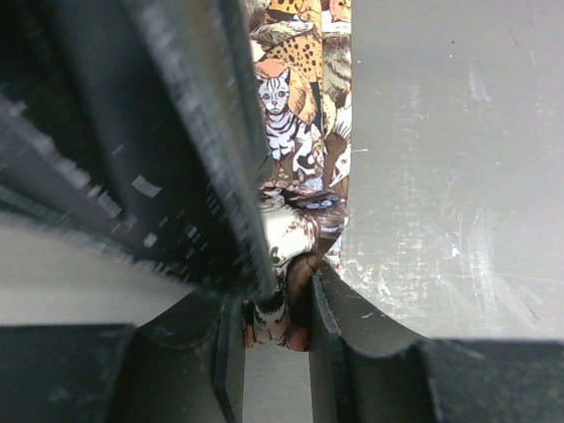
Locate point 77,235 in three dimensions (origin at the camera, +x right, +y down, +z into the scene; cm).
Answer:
(-3.5, 0.4, 6.5)

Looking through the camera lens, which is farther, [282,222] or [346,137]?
[346,137]

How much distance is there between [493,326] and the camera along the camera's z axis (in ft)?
0.494

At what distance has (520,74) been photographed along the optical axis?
151 mm

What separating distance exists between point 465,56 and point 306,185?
0.083m

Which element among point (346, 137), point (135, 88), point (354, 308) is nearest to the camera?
point (135, 88)

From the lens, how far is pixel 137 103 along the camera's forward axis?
0.163 feet

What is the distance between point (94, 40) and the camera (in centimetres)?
4.4

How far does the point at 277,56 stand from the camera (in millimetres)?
136

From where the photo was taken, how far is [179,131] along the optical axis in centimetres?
5.3

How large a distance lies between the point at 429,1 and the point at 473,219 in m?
0.086

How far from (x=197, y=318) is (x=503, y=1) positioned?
0.531ft

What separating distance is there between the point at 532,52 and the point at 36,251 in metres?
0.210

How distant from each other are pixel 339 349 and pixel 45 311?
13.8 centimetres

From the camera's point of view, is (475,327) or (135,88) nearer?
(135,88)

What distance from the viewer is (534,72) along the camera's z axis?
15.1 cm

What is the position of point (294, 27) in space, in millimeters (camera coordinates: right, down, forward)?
(4, -67, 141)

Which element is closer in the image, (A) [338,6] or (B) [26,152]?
(B) [26,152]

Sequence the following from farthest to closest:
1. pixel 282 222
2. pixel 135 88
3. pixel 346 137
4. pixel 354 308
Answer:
pixel 346 137
pixel 282 222
pixel 354 308
pixel 135 88

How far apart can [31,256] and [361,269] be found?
0.430 feet

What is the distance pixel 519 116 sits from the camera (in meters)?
0.151

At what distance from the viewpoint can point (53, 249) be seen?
154 mm

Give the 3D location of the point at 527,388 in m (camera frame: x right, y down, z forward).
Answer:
(0.019, 0.014, 0.031)
